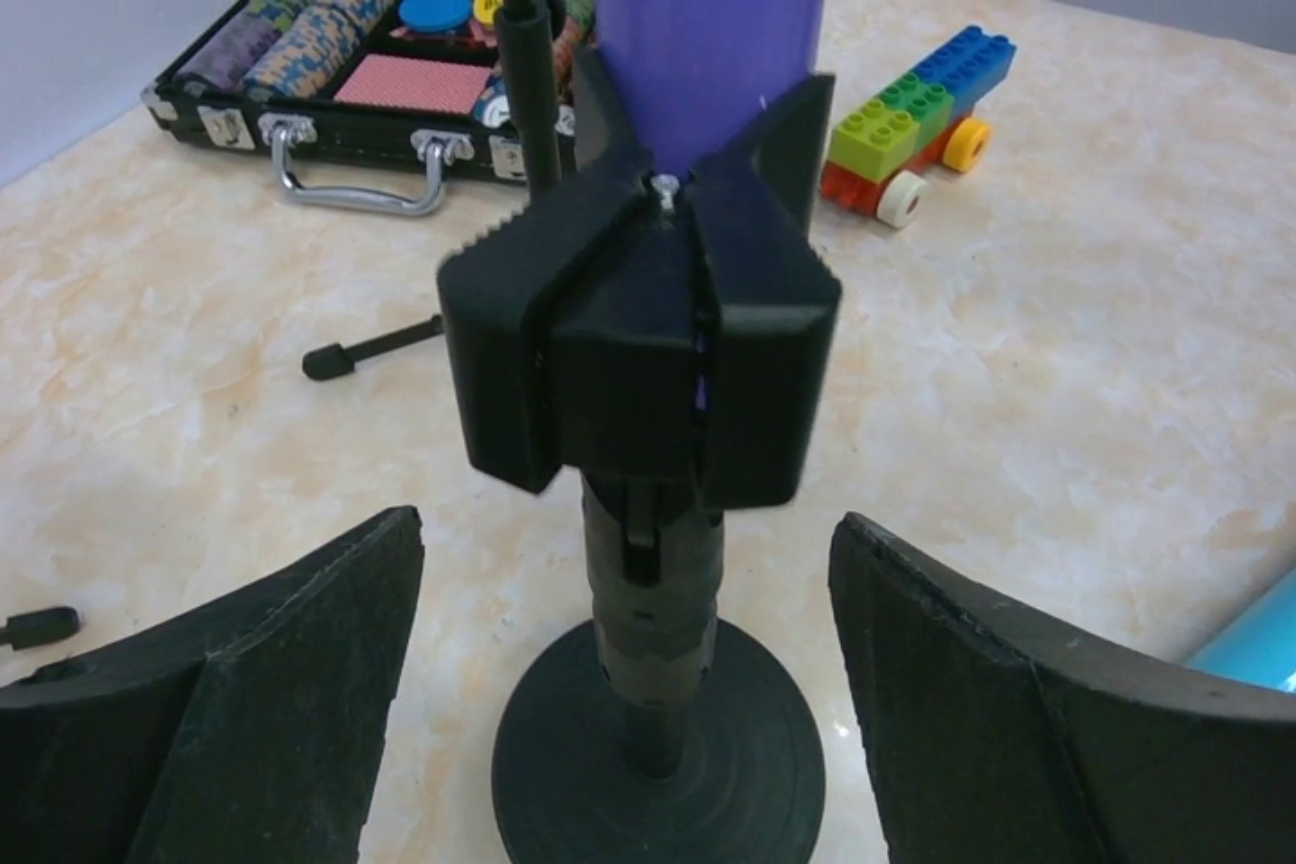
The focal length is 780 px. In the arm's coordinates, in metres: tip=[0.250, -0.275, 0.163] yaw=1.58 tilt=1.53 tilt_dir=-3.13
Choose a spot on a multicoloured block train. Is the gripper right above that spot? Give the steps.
Multicoloured block train: pixel (915, 117)
Spot straight below the gripper: (617, 533)
Offset right in the picture ≈ 0.144 m
Offset up in the picture ≈ 0.289 m
Picture right, in the arm's axes = (cos(yaw), sin(yaw)) = (cos(1.58), sin(1.58)) = (-0.009, 1.000)
Picture up, in the arm's axes = (-sin(yaw), cos(yaw)) = (-1.000, -0.009)
Move = offset right * picture right + offset up * picture up = 0.144 * (-0.009, 1.000) + 0.289 * (-1.000, -0.009) = (-0.290, 0.141) m
Goal = tip + move = (0.250, -0.275) + (-0.290, 0.141) = (-0.040, -0.134) m
Length of the move = sqrt((-0.290)^2 + 0.141^2) = 0.322 m
Lined up (within 0.02 m)? 0.322 >= 0.02, so no
